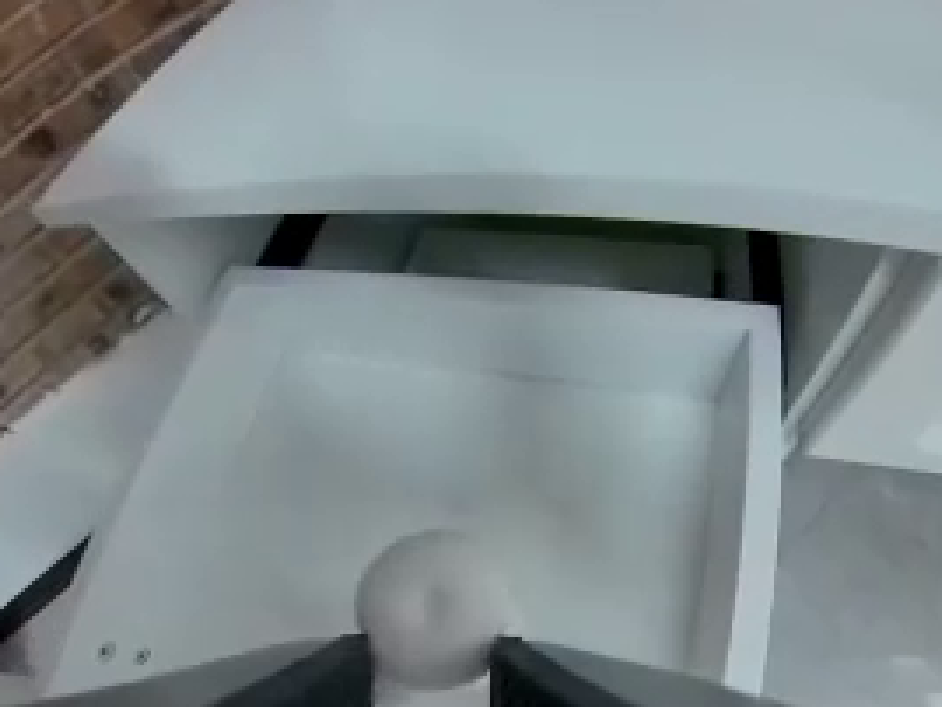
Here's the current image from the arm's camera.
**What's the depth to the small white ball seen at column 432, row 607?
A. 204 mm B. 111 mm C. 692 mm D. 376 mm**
B

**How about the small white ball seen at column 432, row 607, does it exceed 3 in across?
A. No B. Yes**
A

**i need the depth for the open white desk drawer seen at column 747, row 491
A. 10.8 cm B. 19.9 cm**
B

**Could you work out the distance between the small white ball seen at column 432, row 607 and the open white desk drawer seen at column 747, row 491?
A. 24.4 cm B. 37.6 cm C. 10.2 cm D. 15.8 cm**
D

